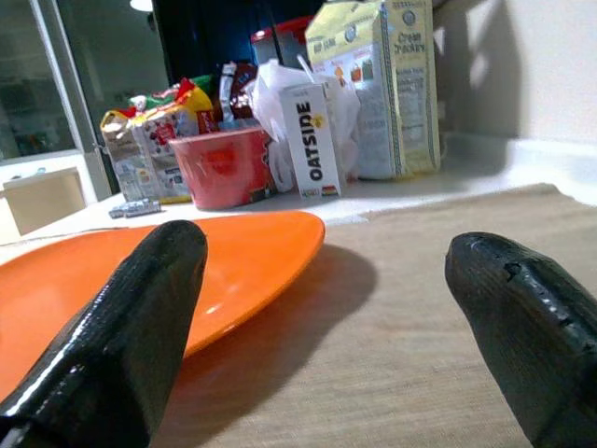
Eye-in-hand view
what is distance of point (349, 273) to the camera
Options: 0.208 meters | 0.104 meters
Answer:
0.208 meters
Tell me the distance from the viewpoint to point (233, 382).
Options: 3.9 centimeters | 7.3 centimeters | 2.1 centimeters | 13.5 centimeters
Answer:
13.5 centimeters
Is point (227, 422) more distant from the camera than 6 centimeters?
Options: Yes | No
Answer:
Yes
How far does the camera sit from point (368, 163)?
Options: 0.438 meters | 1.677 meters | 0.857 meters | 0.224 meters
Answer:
0.438 meters
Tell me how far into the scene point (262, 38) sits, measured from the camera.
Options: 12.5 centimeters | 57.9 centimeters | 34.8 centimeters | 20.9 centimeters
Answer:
57.9 centimeters
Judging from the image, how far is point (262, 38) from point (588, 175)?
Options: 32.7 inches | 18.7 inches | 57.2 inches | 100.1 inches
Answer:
18.7 inches
